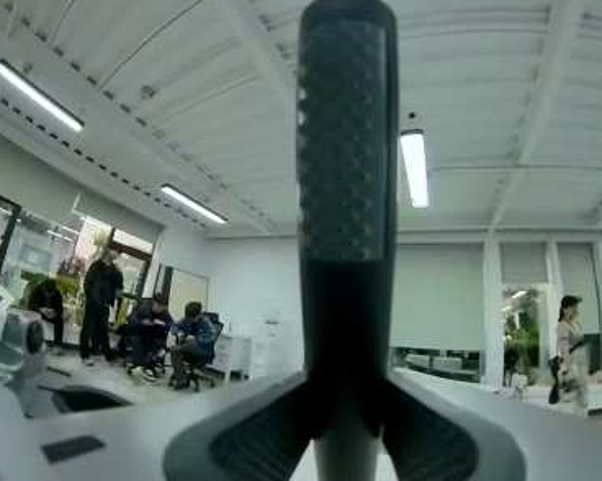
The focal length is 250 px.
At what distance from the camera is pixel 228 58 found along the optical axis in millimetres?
1653

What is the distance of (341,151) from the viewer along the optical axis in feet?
0.219

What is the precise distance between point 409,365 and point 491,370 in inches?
44.22

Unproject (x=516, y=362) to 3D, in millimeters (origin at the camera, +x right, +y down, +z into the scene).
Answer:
(2785, 1646, 2291)

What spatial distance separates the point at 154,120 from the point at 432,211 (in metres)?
3.616

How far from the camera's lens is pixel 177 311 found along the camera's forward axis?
14.284ft

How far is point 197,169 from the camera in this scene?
124.38 inches

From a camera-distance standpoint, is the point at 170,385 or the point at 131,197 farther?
the point at 131,197

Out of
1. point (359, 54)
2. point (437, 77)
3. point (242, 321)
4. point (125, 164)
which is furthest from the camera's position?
point (242, 321)

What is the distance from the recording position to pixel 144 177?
12.100ft

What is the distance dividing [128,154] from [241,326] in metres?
3.202

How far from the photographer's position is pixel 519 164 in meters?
1.687

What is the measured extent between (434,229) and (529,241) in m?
1.465

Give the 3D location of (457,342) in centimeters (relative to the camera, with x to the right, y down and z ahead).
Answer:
(209.0, 141.7, 278.3)

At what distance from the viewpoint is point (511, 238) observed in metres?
2.778

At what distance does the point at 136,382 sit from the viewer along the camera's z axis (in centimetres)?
263.4

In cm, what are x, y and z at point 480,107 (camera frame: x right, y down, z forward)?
(137.7, -109.9, 151.2)

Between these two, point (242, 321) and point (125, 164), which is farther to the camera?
point (242, 321)

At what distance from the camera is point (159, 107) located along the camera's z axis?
7.248 feet

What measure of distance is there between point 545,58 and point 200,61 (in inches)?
97.30

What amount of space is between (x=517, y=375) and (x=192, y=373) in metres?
4.308

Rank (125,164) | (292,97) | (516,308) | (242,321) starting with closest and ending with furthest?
(292,97), (516,308), (125,164), (242,321)
